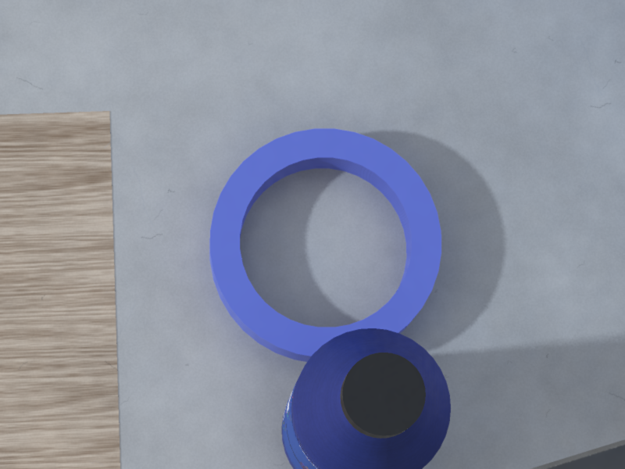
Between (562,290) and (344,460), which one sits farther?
(562,290)

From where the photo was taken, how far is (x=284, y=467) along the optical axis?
0.889 m

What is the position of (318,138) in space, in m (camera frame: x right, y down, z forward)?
(0.003, -0.042, 0.890)

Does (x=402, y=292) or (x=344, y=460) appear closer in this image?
(x=344, y=460)

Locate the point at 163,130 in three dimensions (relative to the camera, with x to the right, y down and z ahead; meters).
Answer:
(-0.068, -0.047, 0.912)

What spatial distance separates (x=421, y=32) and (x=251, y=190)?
114 mm

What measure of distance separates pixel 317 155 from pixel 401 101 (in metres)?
0.056

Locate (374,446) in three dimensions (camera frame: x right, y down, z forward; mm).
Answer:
(23, 79, 744)

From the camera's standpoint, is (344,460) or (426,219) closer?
(344,460)

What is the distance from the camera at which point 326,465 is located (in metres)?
0.765

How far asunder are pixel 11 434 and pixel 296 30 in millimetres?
224

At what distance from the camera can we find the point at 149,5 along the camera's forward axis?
922 mm

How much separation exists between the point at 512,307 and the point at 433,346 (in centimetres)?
4.1

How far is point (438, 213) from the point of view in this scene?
0.912 m

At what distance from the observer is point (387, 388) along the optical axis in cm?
72.1

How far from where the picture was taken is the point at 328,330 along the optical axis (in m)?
0.876

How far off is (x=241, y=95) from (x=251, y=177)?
50 millimetres

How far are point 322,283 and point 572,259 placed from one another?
4.51 inches

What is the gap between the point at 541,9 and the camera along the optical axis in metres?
0.931

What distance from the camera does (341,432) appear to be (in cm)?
74.6

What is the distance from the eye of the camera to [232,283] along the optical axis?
877 millimetres
